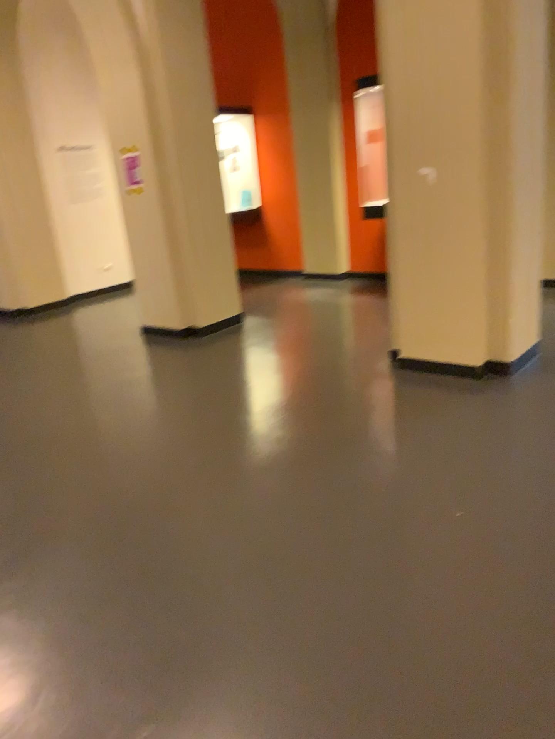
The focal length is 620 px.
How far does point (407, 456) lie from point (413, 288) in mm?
1322

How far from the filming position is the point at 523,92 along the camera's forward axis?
359cm

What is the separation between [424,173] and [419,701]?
2880 mm

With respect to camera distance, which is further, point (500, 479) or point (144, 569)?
point (500, 479)

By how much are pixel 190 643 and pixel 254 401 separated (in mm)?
2067

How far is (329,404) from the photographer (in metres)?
3.73

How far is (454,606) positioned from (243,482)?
47.1 inches

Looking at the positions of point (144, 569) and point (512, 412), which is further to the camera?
point (512, 412)

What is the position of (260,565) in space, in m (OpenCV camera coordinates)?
(-0.06, 0.76, 2.29)

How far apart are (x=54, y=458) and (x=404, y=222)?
2489 millimetres

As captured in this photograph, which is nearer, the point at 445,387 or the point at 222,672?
the point at 222,672

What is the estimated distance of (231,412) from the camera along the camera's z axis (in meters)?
3.75

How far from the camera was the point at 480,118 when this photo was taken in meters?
3.42

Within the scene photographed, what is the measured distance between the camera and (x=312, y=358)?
466cm

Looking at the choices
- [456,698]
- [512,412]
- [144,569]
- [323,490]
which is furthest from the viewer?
[512,412]

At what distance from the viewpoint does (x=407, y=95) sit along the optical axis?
3.55 metres

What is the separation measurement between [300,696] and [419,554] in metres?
0.74

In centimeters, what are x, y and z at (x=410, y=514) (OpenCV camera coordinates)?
(55, 62, 251)

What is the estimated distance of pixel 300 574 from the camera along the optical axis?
2.21 m

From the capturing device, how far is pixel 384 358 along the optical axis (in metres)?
4.47

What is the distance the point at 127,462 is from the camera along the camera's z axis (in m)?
3.24

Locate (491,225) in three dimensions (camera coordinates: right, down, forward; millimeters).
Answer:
(1270, -805, 3633)

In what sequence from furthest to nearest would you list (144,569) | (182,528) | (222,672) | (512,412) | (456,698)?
(512,412) > (182,528) > (144,569) > (222,672) > (456,698)
